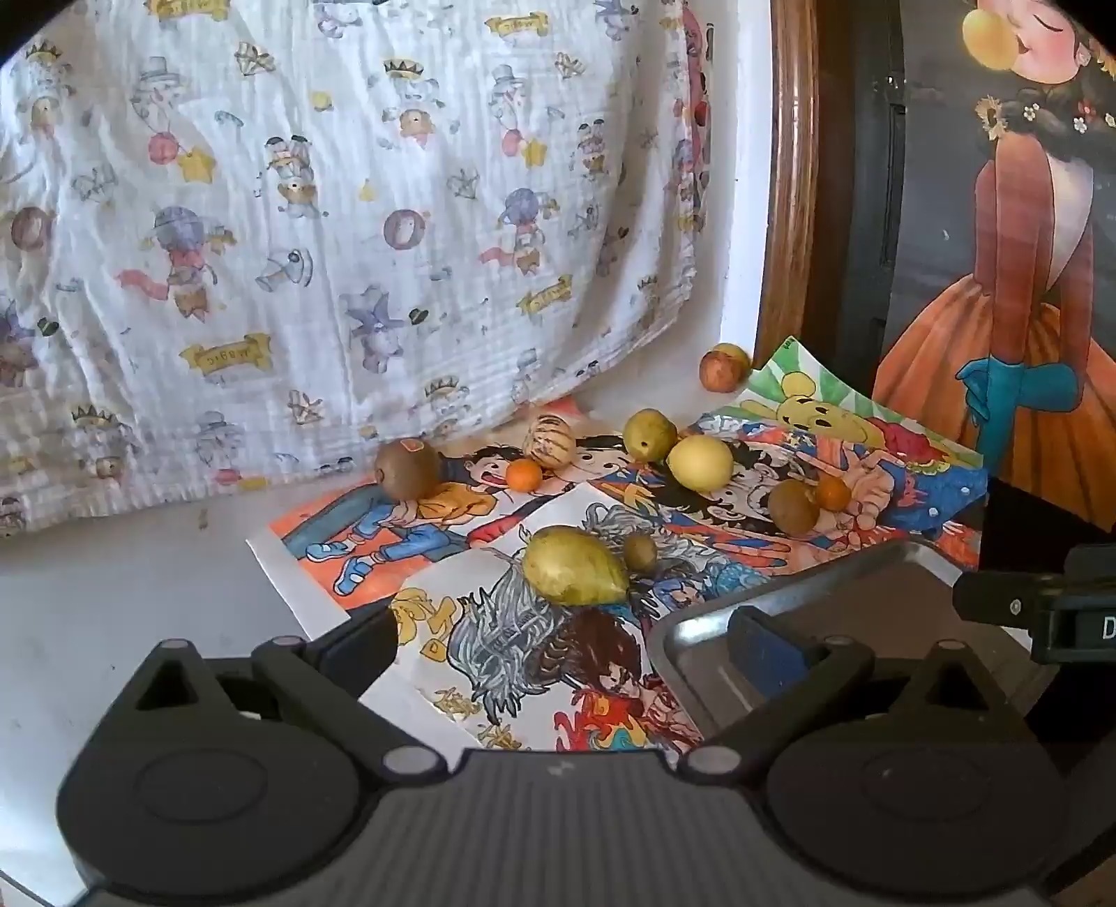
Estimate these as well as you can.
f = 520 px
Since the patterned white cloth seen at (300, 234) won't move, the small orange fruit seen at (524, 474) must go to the left in the image to meet it.
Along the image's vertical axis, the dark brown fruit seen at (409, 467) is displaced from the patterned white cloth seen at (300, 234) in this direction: down.
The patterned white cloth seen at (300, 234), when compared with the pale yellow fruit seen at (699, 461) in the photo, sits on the left.
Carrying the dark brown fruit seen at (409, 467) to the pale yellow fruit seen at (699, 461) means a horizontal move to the right in the frame.
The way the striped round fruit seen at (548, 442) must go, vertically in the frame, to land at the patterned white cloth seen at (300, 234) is up.
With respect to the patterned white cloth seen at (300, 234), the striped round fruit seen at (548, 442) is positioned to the right in the frame.
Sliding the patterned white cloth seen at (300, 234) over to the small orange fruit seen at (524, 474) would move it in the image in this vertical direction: down.
